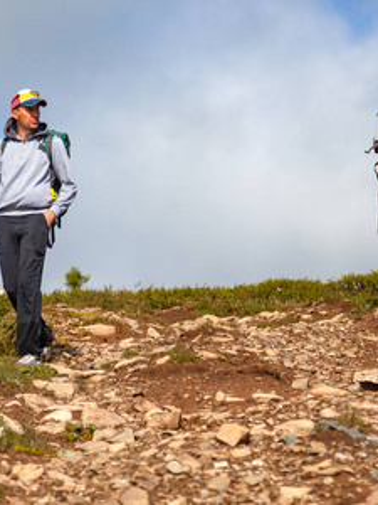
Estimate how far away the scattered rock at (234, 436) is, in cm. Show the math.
Endpoints: (215, 434), (249, 434)
Actual span ≈ 28.0 cm
Span in the image = 249 - 215 = 34 px
Focal length ≈ 690 px
Depth = focal length * actual span / span in the image = 690 * 28.0 / 34 = 568.2 cm
